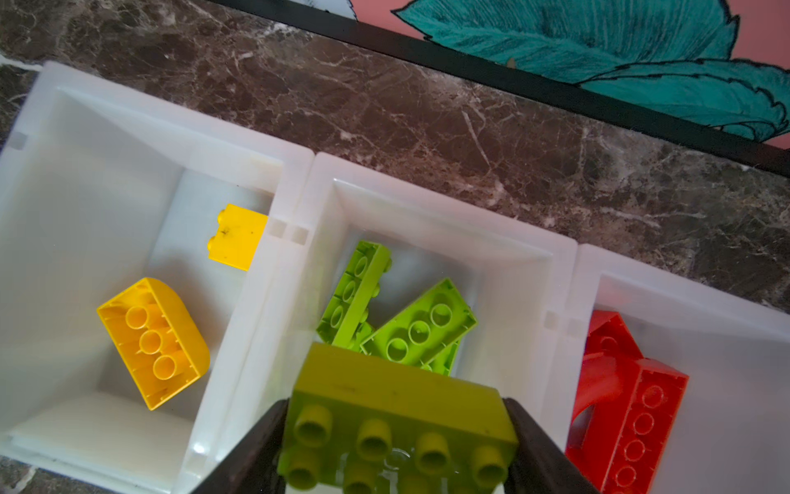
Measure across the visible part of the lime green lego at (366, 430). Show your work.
True size ≈ 5.7 cm
Endpoints: (288, 410), (508, 467)
Apparent size = √((508 - 288)² + (467 - 410)²) = 227 px
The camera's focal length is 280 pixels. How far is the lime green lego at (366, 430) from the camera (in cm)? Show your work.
Distance from the camera = focal length · true size / apparent size = 280 · 5.7 / 227 = 7.0 cm
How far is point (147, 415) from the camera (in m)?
0.166
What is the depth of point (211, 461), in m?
0.104
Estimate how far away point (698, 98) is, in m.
0.224
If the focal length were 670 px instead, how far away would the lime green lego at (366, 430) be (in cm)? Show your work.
Distance from the camera = focal length · true size / apparent size = 670 · 5.7 / 227 = 16.8 cm
